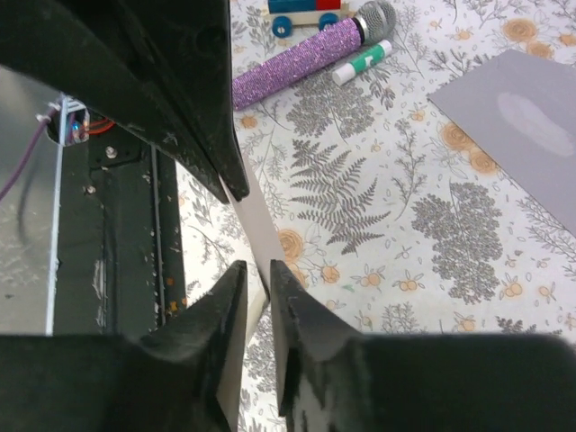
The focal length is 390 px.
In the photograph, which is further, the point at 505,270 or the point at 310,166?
the point at 310,166

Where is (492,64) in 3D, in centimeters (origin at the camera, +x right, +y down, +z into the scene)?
(25.1, -18.7, 49.6)

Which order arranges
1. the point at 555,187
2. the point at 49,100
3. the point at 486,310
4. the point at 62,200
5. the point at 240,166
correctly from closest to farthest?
the point at 240,166
the point at 486,310
the point at 555,187
the point at 62,200
the point at 49,100

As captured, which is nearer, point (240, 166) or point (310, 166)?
point (240, 166)

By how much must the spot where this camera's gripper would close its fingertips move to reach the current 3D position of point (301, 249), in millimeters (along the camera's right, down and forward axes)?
(26, 16, 272)

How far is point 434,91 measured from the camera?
0.49 m

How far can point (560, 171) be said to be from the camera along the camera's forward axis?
43.1 cm

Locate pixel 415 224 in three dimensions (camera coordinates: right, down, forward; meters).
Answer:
(0.134, 0.009, 0.422)

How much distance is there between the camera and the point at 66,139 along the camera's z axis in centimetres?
51.3

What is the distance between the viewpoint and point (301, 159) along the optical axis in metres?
0.47

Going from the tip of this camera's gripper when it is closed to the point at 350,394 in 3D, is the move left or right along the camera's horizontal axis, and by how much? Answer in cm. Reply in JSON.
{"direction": "right", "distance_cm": 1.7}

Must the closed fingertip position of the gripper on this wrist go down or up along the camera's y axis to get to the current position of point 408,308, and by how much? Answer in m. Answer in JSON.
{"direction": "down", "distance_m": 0.070}

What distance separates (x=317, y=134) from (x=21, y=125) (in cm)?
42.3

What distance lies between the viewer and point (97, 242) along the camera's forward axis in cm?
44.2

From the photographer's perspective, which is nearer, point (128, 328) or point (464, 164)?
point (128, 328)

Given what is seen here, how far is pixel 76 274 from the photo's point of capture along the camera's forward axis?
42.9 cm

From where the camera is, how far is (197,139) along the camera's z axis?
0.12 metres

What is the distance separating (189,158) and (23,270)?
42.5 cm

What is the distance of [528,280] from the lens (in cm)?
38.9

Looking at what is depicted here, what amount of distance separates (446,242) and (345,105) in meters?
0.20

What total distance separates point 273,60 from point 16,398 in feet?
1.65

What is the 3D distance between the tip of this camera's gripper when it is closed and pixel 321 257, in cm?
27.3

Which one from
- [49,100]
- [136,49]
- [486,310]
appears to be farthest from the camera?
[49,100]

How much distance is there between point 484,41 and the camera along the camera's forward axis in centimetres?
51.3

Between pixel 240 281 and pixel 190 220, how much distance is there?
1.118ft

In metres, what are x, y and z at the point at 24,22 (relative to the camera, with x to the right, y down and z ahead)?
(-0.055, -0.040, 0.077)

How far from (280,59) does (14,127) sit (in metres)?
0.39
